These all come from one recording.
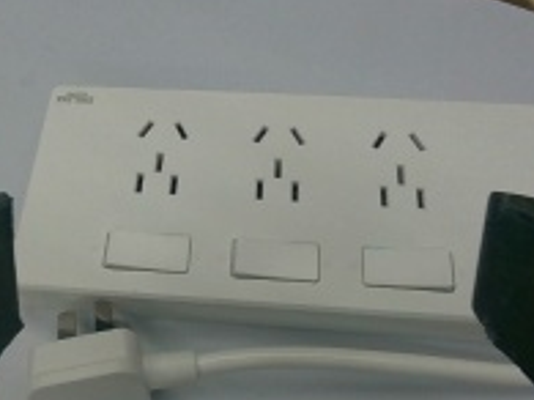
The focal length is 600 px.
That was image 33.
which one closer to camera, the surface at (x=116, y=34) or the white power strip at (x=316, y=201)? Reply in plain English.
Between the surface at (x=116, y=34) and the white power strip at (x=316, y=201), the lens is nearest to the white power strip at (x=316, y=201).
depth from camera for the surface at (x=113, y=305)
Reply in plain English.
The camera sees the surface at (x=113, y=305) at a depth of 0.202 meters.
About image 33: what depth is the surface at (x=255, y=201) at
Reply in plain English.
Judging by eye, the surface at (x=255, y=201) is 0.213 meters from the camera.
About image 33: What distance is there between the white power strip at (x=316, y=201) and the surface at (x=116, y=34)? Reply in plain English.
The surface at (x=116, y=34) lies at a distance from the white power strip at (x=316, y=201) of about 0.136 meters.
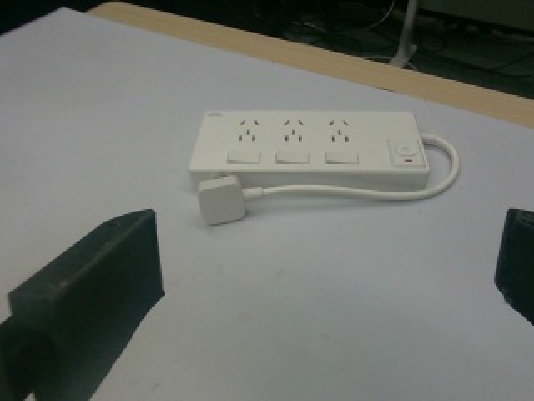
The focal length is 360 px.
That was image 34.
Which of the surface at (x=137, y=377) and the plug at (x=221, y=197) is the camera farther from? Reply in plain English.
Comparing the surface at (x=137, y=377) with the plug at (x=221, y=197), the object at greater depth is the plug at (x=221, y=197).
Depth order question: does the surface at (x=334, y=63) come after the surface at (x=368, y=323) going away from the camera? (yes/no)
yes
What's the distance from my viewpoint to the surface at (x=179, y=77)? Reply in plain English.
From the lens, the surface at (x=179, y=77) is about 0.470 meters away.
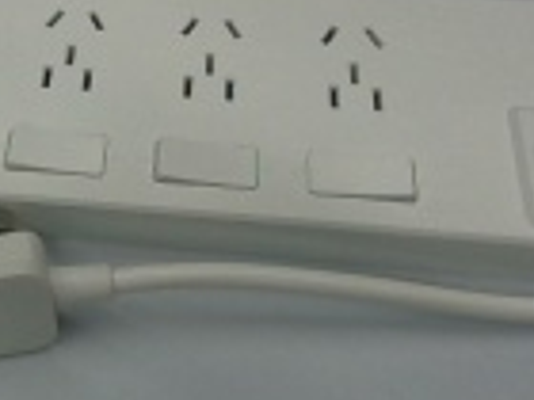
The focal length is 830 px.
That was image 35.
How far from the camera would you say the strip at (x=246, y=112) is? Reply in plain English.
The strip at (x=246, y=112) appears at a camera distance of 0.252 meters.
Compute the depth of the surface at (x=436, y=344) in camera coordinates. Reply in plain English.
The surface at (x=436, y=344) is at a depth of 0.256 meters.
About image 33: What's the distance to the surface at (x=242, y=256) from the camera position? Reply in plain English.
The surface at (x=242, y=256) appears at a camera distance of 0.202 meters.
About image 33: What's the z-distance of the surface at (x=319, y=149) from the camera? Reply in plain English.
Measured from the camera, the surface at (x=319, y=149) is 0.224 meters away.
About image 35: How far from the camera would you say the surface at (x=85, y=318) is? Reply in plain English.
Looking through the camera, the surface at (x=85, y=318) is about 0.243 meters away.
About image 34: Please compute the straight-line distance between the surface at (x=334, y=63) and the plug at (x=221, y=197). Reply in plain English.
Measured in 3D, the distance from the surface at (x=334, y=63) to the plug at (x=221, y=197) is 0.313 meters.
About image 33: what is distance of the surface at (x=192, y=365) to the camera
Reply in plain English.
The depth at the surface at (x=192, y=365) is 0.190 meters.
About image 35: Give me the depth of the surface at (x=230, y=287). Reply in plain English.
From where the picture was taken, the surface at (x=230, y=287) is about 0.237 meters away.
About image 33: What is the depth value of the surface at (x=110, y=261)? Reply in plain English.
From the lens, the surface at (x=110, y=261) is about 0.200 meters away.
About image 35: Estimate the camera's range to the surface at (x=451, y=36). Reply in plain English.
Judging by eye, the surface at (x=451, y=36) is 0.275 meters from the camera.
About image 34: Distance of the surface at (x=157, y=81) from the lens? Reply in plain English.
Relative to the camera, the surface at (x=157, y=81) sits at a depth of 0.467 meters.
